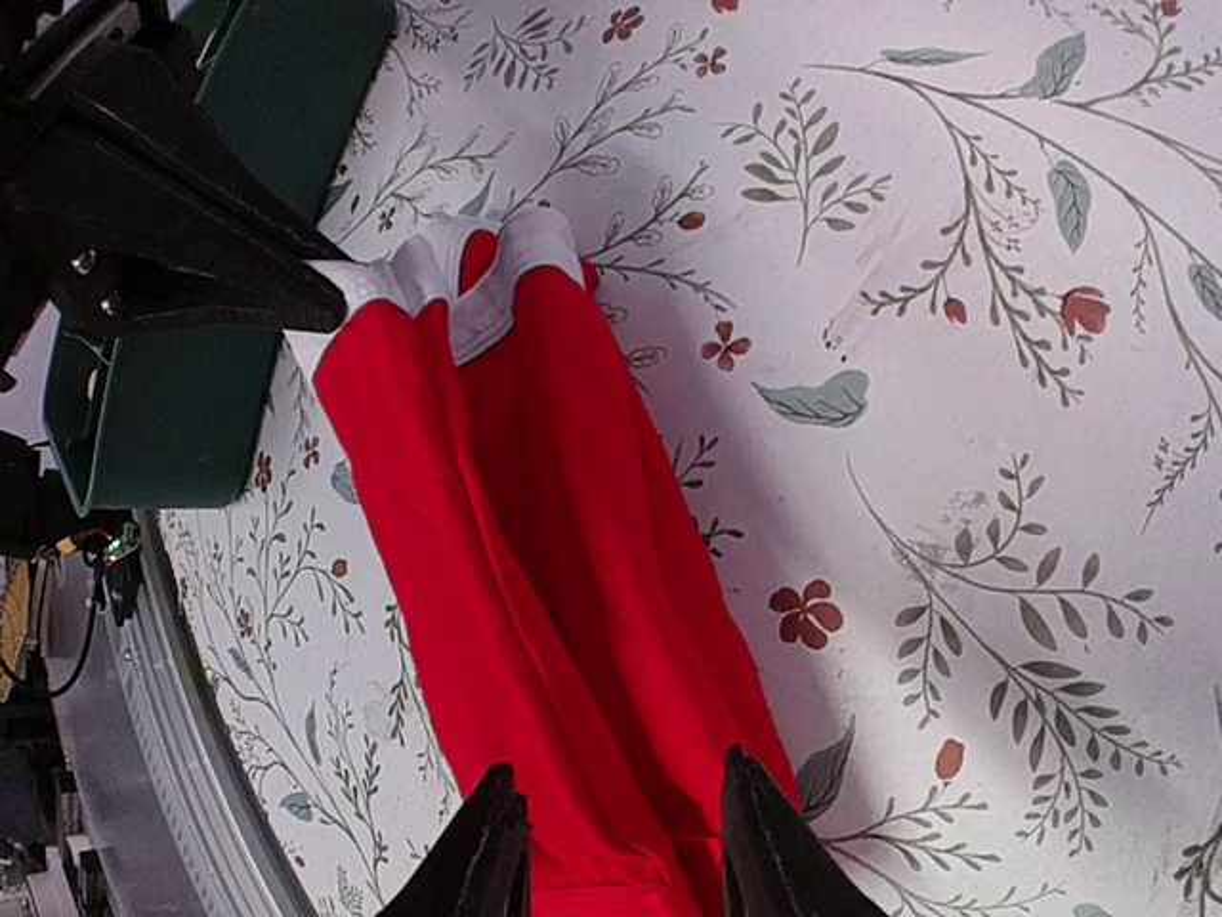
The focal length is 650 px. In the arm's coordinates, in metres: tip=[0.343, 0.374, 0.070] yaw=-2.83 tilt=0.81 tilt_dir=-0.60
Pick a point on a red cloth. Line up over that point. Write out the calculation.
Red cloth: at (579, 650)
Spot straight below the gripper: (721, 732)
Error right in the picture ≈ -0.033 m
Error up in the picture ≈ 0.016 m
Picture right, in the arm's axes = (cos(yaw), sin(yaw)) = (cos(-2.83), sin(-2.83)) = (-0.952, -0.307)
Picture up, in the arm's axes = (-sin(yaw), cos(yaw)) = (0.307, -0.952)
Move = error right × picture right + error up × picture up = -0.033 × (-0.952, -0.307) + 0.016 × (0.307, -0.952) = (0.036, -0.005) m
Target = tip + move = (0.343, 0.374) + (0.036, -0.005) = (0.379, 0.369) m
Length of the move = √(0.036² + (-0.005)²) = 0.036 m
Already lined up (within 0.02 m)? 0.036 ≥ 0.02, so no
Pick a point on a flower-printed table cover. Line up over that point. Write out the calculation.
Flower-printed table cover: at (902, 239)
Spot straight below the gripper: (721, 732)
Error right in the picture ≈ 0.043 m
Error up in the picture ≈ 0.107 m
Picture right, in the arm's axes = (cos(yaw), sin(yaw)) = (cos(-2.83), sin(-2.83)) = (-0.952, -0.307)
Picture up, in the arm's axes = (-sin(yaw), cos(yaw)) = (0.307, -0.952)
Move = error right × picture right + error up × picture up = 0.043 × (-0.952, -0.307) + 0.107 × (0.307, -0.952) = (-0.008, -0.115) m
Target = tip + move = (0.343, 0.374) + (-0.008, -0.115) = (0.335, 0.259) m
Length of the move = √((-0.008)² + (-0.115)²) = 0.115 m
Already lined up (within 0.02 m)? 0.115 ≥ 0.02, so no
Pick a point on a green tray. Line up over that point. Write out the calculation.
Green tray: at (163, 434)
Spot straight below the gripper: (721, 732)
Error right in the picture ≈ -0.241 m
Error up in the picture ≈ 0.089 m
Picture right, in the arm's axes = (cos(yaw), sin(yaw)) = (cos(-2.83), sin(-2.83)) = (-0.952, -0.307)
Picture up, in the arm's axes = (-sin(yaw), cos(yaw)) = (0.307, -0.952)
Move = error right × picture right + error up × picture up = -0.241 × (-0.952, -0.307) + 0.089 × (0.307, -0.952) = (0.257, -0.011) m
Target = tip + move = (0.343, 0.374) + (0.257, -0.011) = (0.600, 0.363) m
Length of the move = √(0.257² + (-0.011)²) = 0.257 m
Already lined up (within 0.02 m)? 0.257 ≥ 0.02, so no
